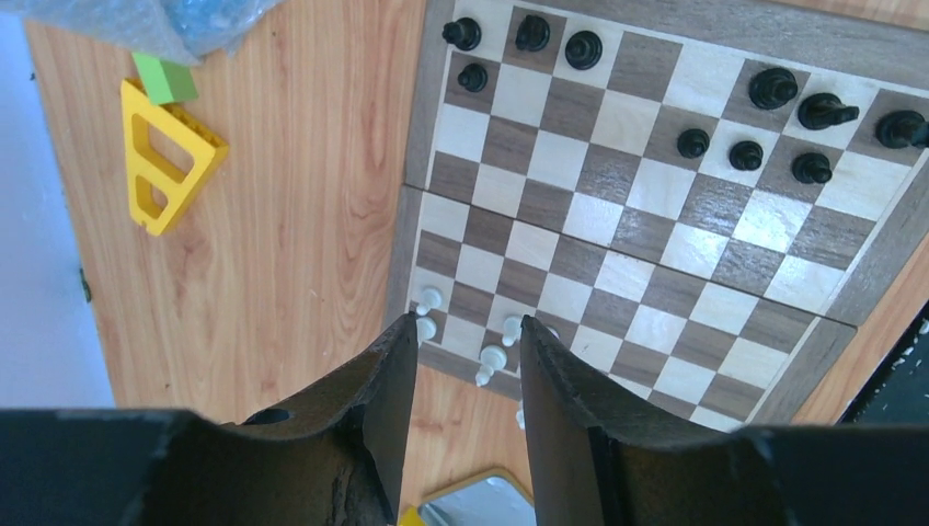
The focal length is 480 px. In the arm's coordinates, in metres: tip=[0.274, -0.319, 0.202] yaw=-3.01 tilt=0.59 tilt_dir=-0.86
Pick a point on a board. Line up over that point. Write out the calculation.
Board: at (681, 260)
Going straight down, the gripper lands at: (561, 198)
Offset right in the image ~ 0.076 m
Offset up in the image ~ -0.030 m
Image right, in the arm's axes = (cos(yaw), sin(yaw)) = (cos(-3.01), sin(-3.01)) = (-0.991, -0.131)
Image up, in the arm's axes = (-sin(yaw), cos(yaw)) = (0.131, -0.991)
Move = offset right * image right + offset up * image up = 0.076 * (-0.991, -0.131) + (-0.030) * (0.131, -0.991) = (-0.079, 0.020) m
Target = tip + move = (0.274, -0.319) + (-0.079, 0.020) = (0.195, -0.299) m
Distance to move = sqrt((-0.079)**2 + 0.020**2) = 0.081 m
Already lined up (within 0.02 m)? 0.081 >= 0.02, so no
